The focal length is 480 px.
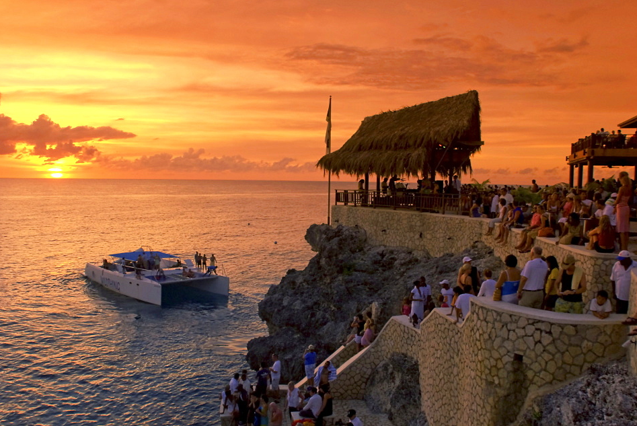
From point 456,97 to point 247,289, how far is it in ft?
73.6

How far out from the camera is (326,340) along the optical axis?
20.2 metres

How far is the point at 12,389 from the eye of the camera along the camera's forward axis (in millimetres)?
20212

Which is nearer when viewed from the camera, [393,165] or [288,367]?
[288,367]

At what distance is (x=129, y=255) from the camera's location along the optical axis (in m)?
39.7

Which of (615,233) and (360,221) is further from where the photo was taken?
(360,221)

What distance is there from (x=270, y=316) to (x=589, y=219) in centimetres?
1614

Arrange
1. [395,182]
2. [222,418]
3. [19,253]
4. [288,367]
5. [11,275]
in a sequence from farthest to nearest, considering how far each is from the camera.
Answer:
[19,253] > [11,275] > [395,182] > [288,367] > [222,418]

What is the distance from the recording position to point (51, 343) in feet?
84.7

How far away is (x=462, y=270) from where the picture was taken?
12.0 meters

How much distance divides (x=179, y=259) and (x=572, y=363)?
33.9 metres

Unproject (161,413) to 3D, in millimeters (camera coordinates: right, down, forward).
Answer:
(-6053, 7742, 18296)

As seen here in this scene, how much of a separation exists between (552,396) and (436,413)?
3867 mm

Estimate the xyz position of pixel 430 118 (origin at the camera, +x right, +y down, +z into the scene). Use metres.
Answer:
(5.90, -4.94, 25.15)

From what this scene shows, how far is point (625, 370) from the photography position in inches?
284

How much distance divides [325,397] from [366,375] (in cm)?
266

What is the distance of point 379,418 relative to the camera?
12766 millimetres

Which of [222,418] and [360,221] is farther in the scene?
[360,221]

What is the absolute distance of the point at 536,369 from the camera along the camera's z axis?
25.9ft

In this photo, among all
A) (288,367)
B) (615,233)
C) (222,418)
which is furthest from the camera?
(288,367)

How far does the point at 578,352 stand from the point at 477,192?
14.8 metres

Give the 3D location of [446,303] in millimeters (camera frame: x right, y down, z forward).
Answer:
(3283, 2335, 12279)

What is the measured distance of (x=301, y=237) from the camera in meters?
73.6
